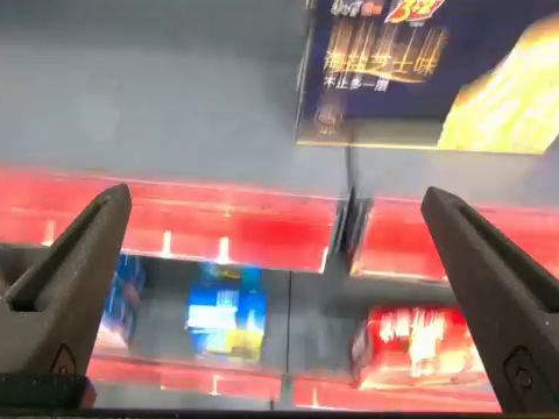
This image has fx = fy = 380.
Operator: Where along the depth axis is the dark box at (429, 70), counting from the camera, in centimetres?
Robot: 20.6 centimetres
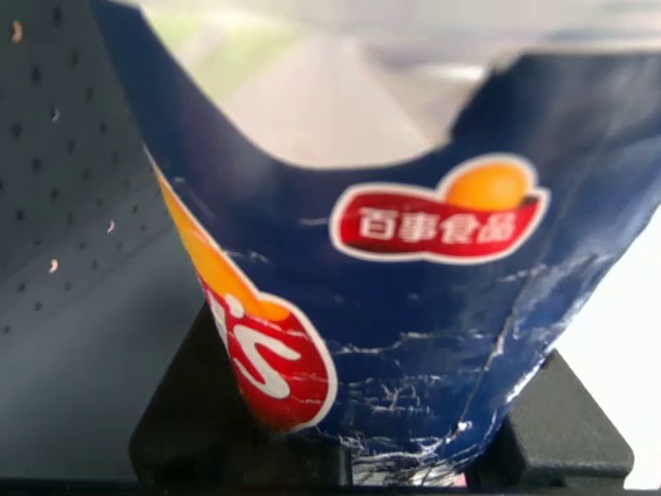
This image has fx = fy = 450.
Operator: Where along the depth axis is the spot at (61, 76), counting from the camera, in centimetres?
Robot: 26.5 centimetres
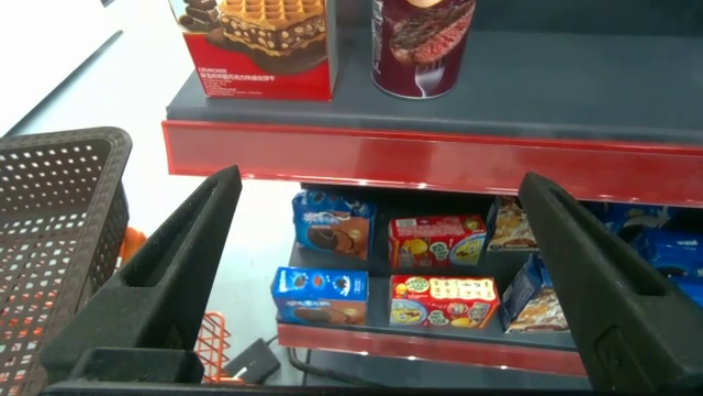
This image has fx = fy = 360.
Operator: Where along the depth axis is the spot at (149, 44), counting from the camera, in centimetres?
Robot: 208.2 centimetres
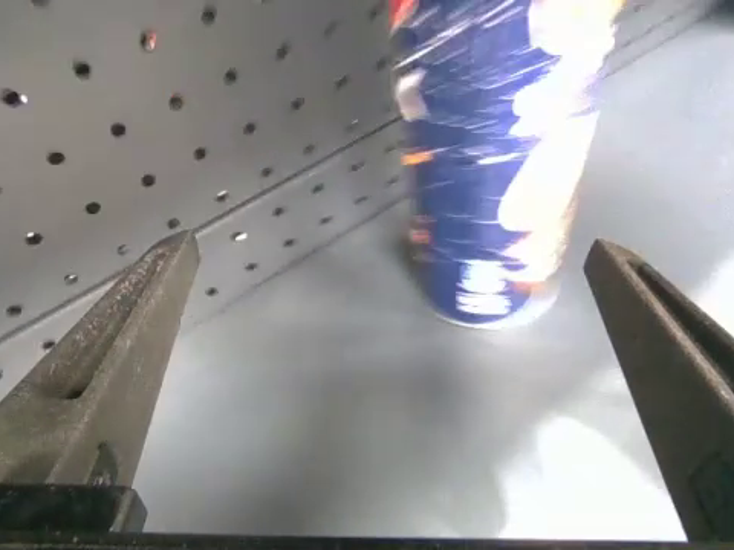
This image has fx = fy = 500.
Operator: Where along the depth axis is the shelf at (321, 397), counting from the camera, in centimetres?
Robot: 23.0 centimetres
